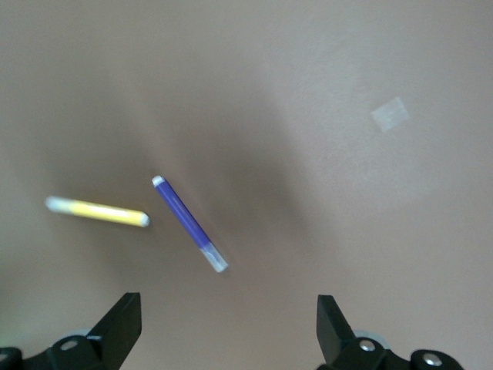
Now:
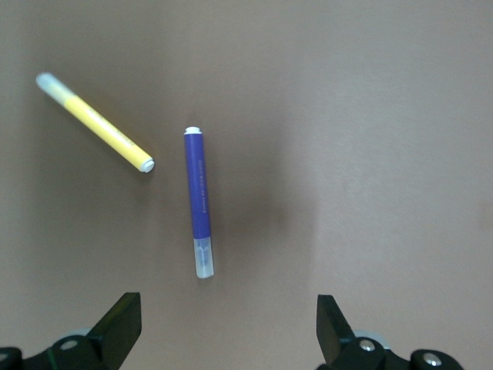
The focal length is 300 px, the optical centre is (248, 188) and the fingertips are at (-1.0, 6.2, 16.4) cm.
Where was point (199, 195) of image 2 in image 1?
[187, 219]
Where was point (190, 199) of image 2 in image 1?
[182, 225]
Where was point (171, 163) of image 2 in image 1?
[159, 210]
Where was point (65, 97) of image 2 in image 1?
[71, 207]
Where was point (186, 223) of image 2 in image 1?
[191, 241]
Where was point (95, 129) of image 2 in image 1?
[99, 217]
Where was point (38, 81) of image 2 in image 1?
[47, 206]
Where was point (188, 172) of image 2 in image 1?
[171, 209]
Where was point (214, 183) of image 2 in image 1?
[196, 208]
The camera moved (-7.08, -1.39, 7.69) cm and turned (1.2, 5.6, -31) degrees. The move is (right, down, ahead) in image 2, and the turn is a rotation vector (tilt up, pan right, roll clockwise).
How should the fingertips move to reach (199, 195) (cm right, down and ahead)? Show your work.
In image 1: (187, 219)
Lens distortion: small
Without the rotation = (187, 219) rotated by (-1.2, -5.6, 31) degrees = (148, 181)
Shift in x = 148 − 199 = -51 px
Pixels from centre = 148 − 248 = -100 px
Depth = (focal length × move right − pixels from centre × move ahead) ÷ shift = (300 × (-7.08) − (-100) × 7.69) ÷ (-51) = (-2124 − (-769)) ÷ (-51) = -1355 ÷ (-51) = 26.6 cm
Right of the camera = (x − centre x) × depth ÷ focal length = (199 − 248) × 26.6 ÷ 300 = -4.3 cm
Down from the camera = (y − centre y) × depth ÷ focal length = (195 − 188) × 26.6 ÷ 300 = 0.6 cm
From the fingertips = (right, down, depth) − fingertips = (-4.3, 0.6, 26.6) − (-1.0, 6.2, 16.4) = (-3.3, -5.6, 10.2) cm
Is that point where the fingertips would close? no
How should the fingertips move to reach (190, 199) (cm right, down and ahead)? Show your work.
In image 1: (182, 225)
Lens distortion: small
Without the rotation = (182, 225) rotated by (-1.2, -5.6, 31) degrees = (140, 184)
Shift in x = 140 − 190 = -50 px
Pixels from centre = 140 − 248 = -108 px
Depth = (focal length × move right − pixels from centre × move ahead) ÷ shift = (300 × (-7.08) − (-108) × 7.69) ÷ (-50) = (-2124 − (-830.52)) ÷ (-50) = -1293.48 ÷ (-50) = 25.9 cm
Right of the camera = (x − centre x) × depth ÷ focal length = (190 − 248) × 25.9 ÷ 300 = -5.0 cm
Down from the camera = (y − centre y) × depth ÷ focal length = (199 − 188) × 25.9 ÷ 300 = 0.9 cm
From the fingertips = (right, down, depth) − fingertips = (-5.0, 0.9, 25.9) − (-1.0, 6.2, 16.4) = (-4.0, -5.3, 9.5) cm
Is that point where the fingertips would close? no
